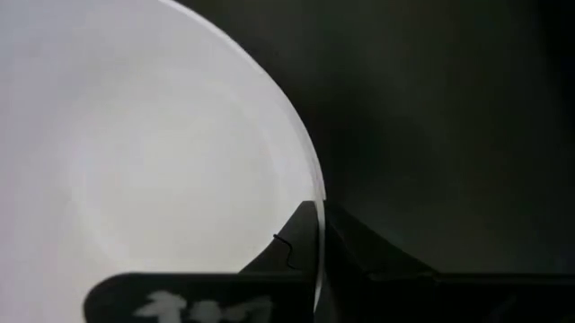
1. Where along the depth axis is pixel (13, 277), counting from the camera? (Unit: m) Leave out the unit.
0.131
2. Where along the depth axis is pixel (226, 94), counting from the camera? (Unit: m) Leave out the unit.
0.120
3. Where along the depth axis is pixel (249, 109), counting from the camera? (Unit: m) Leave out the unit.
0.121
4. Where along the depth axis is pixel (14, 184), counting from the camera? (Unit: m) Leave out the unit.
0.135
